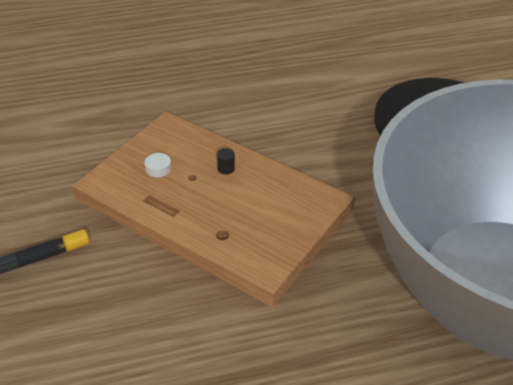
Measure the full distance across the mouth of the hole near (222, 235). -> 0.008 m
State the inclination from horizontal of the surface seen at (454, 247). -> 0 deg
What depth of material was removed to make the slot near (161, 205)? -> 0.004 m
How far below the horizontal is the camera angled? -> 44 deg
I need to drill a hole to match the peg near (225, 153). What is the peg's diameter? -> 0.011 m
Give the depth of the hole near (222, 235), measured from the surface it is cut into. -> 0.006 m
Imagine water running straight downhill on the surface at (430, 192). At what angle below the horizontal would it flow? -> 60 deg
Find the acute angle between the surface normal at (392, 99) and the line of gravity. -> 0 deg
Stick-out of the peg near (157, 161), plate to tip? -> 0.006 m
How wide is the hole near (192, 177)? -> 0.006 m
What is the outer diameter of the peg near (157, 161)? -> 0.016 m
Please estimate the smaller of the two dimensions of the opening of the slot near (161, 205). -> 0.006 m
